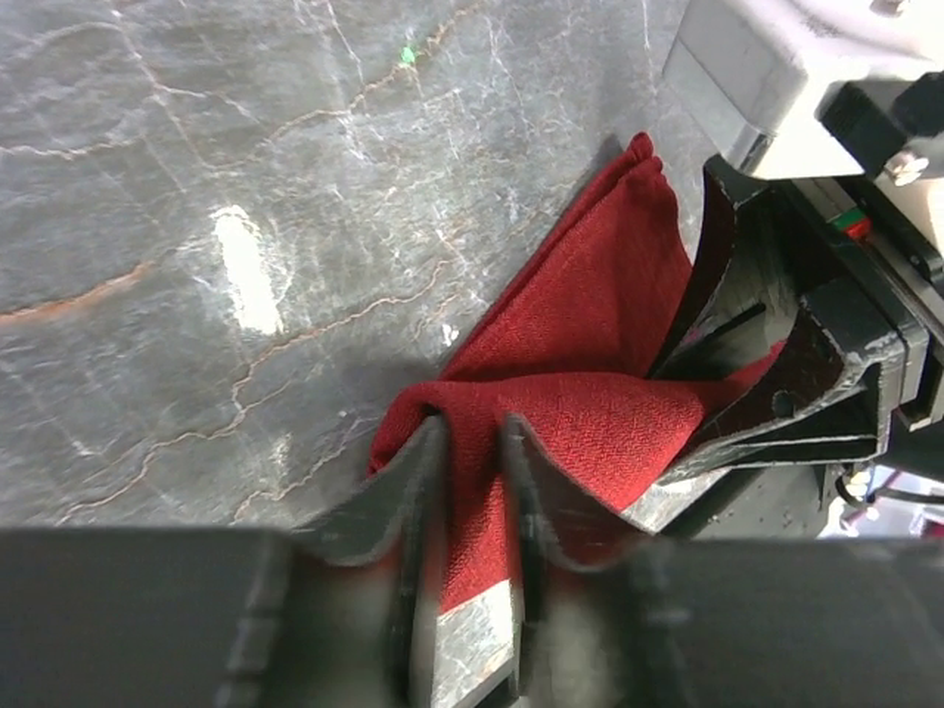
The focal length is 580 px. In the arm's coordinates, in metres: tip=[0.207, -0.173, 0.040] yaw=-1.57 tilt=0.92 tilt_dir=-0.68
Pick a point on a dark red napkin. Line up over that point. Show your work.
Dark red napkin: pixel (562, 353)
Spot straight below the gripper: (473, 428)
Gap right in the image ≈ 0.065 m
Gap up in the image ≈ 0.006 m
Image right, in the arm's axes = (cos(yaw), sin(yaw)) = (cos(-1.57), sin(-1.57)) = (0.001, -1.000)
Image up, in the arm's axes = (-sin(yaw), cos(yaw)) = (1.000, 0.001)
Move = gap right × image right + gap up × image up = 0.065 × (0.001, -1.000) + 0.006 × (1.000, 0.001) = (0.006, -0.065) m
Target = tip + move = (0.207, -0.173) + (0.006, -0.065) = (0.213, -0.238) m
Distance to move = √(0.006² + (-0.065)²) = 0.065 m
Lined up before moving (within 0.02 m)? 0.065 ≥ 0.02, so no
